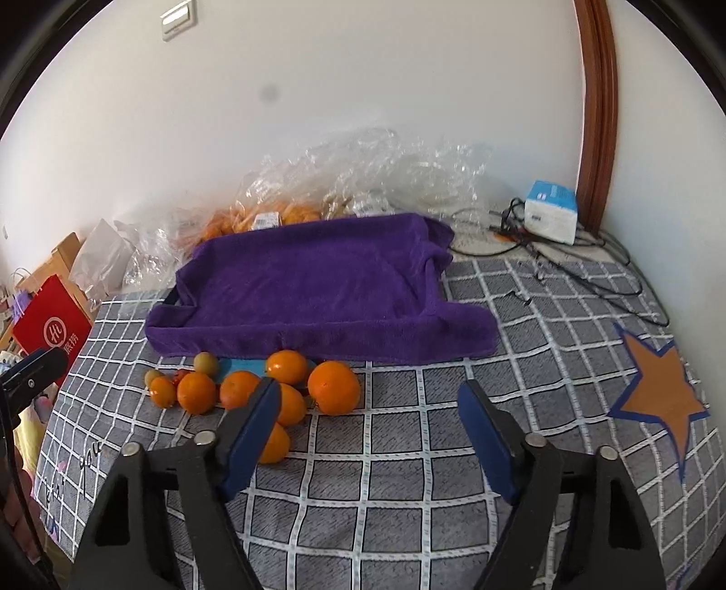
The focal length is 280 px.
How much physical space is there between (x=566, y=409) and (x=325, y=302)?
10.10 inches

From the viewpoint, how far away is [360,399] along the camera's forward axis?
0.218 metres

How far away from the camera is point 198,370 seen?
23.1 centimetres

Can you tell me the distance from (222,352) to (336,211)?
266 mm

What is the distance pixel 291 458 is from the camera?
0.182m

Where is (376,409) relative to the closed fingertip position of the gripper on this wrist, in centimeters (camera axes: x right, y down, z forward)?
(0.5, 4.3, 8.0)

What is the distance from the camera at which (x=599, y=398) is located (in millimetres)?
170

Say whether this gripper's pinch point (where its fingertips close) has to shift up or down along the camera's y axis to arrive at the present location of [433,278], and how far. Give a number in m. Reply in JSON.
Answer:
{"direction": "up", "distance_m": 0.065}

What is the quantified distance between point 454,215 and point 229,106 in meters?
0.469

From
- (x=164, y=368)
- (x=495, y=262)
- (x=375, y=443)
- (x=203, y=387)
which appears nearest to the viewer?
(x=375, y=443)

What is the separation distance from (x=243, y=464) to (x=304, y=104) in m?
0.527

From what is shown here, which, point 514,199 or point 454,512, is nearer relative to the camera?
point 454,512

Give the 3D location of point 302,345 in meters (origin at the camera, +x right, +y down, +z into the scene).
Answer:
(-0.057, 0.032, 0.239)

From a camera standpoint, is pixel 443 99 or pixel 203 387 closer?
pixel 203 387

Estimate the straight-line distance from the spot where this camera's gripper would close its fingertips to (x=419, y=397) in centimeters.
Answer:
9.8

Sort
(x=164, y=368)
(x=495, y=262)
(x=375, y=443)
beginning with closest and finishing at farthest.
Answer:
1. (x=375, y=443)
2. (x=164, y=368)
3. (x=495, y=262)

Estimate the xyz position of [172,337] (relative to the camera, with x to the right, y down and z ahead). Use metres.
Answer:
(-0.213, 0.032, 0.248)

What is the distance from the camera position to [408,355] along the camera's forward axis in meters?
0.233

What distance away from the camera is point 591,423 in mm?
155

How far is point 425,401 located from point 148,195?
0.744m

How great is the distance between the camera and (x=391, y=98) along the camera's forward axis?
38.1 cm

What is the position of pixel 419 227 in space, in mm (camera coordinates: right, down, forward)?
(67, -105, 346)

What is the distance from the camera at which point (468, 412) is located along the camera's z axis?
9.8cm

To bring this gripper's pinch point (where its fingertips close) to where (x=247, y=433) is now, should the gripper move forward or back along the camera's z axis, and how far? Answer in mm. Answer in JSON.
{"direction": "back", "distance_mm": 53}

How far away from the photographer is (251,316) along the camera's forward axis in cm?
29.6

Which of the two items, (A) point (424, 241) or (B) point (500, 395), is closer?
(B) point (500, 395)

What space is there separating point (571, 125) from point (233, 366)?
0.696 metres
